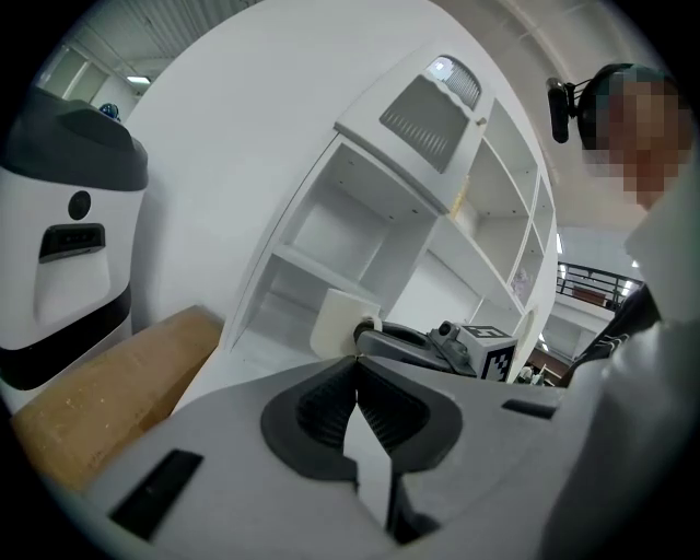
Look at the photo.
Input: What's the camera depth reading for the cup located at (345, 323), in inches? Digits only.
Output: 7.8
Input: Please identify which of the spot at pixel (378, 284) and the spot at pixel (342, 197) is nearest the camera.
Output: spot at pixel (378, 284)
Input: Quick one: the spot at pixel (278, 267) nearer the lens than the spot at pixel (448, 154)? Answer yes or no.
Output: no
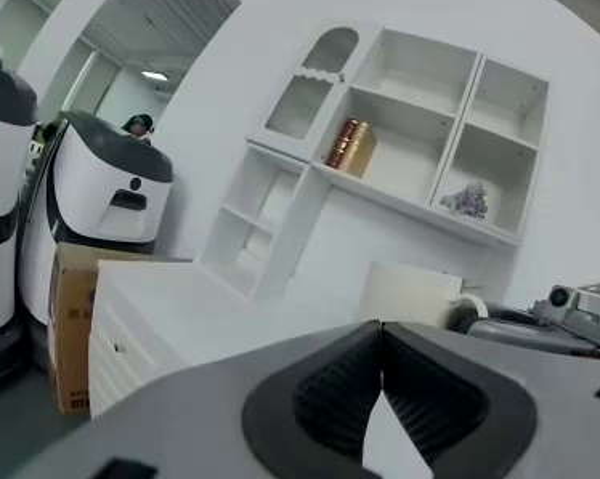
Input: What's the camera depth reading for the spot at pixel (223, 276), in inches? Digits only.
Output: 36.7
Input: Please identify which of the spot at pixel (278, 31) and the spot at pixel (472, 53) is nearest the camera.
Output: spot at pixel (472, 53)
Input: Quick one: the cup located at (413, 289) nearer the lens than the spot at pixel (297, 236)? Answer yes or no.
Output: yes
